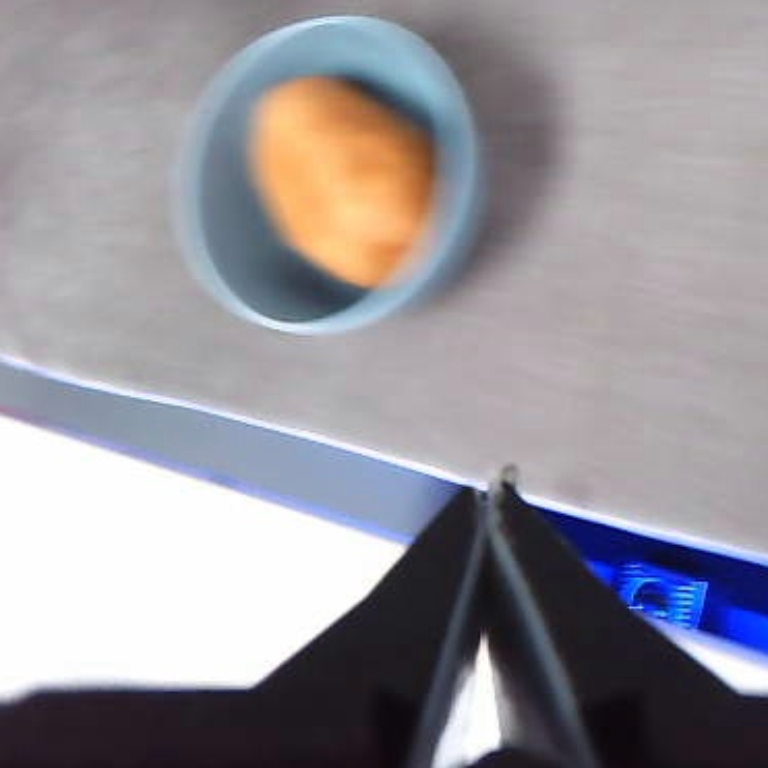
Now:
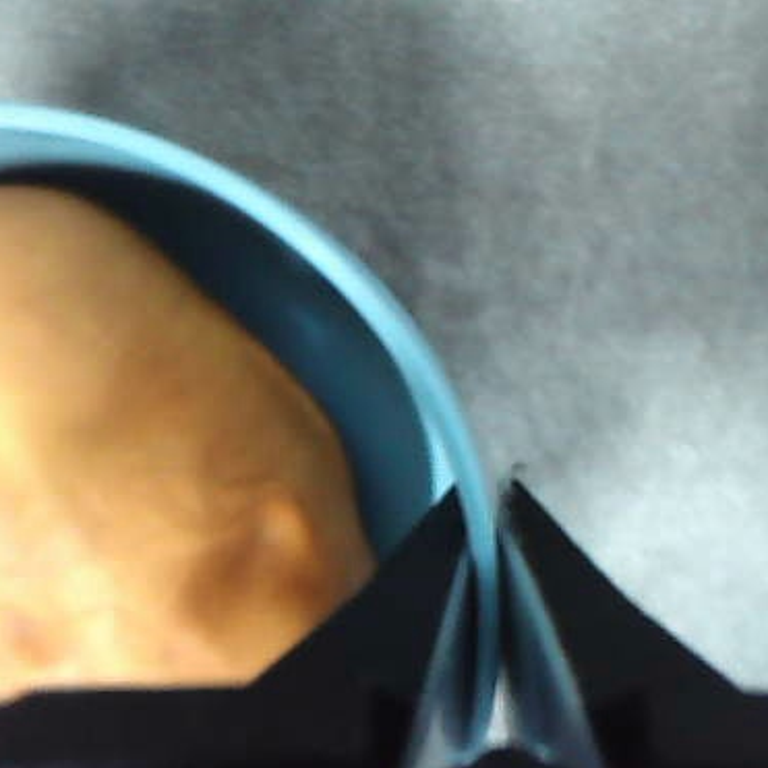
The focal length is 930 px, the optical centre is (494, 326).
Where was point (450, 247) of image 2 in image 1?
[526, 107]
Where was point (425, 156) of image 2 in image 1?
[522, 71]
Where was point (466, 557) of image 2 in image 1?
on the gripper
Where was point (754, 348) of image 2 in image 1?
[640, 143]
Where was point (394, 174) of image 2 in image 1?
[509, 79]
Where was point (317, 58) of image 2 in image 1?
[488, 37]
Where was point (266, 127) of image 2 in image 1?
[462, 62]
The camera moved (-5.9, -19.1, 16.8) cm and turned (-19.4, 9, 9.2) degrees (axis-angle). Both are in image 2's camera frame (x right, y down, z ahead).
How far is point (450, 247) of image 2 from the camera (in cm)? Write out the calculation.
Same point in image 1: (526, 107)
Lens distortion: small
Without the rotation = (526, 107) rotated by (19.4, -9, -9.2) degrees = (302, -264)
Shift in y = -264 − 247 = -511 px
Pixels from centre = -264 − 326 = -590 px
Depth = (focal length × move down − pixels from centre × move ahead) ÷ shift = (930 × (-19.1) − (-590) × 16.8) ÷ (-511) = (-17763 − (-9912)) ÷ (-511) = -7851 ÷ (-511) = 15.4 cm
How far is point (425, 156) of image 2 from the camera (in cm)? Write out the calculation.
Same point in image 1: (522, 71)
Lens distortion: small
Without the rotation = (522, 71) rotated by (19.4, -9, -9.2) degrees = (289, -312)
Shift in y = -312 − 156 = -468 px
Pixels from centre = -312 − 326 = -638 px
Depth = (focal length × move down − pixels from centre × move ahead) ÷ shift = (930 × (-19.1) − (-638) × 16.8) ÷ (-468) = (-17763 − (-10718.4)) ÷ (-468) = -7044.6 ÷ (-468) = 15.1 cm
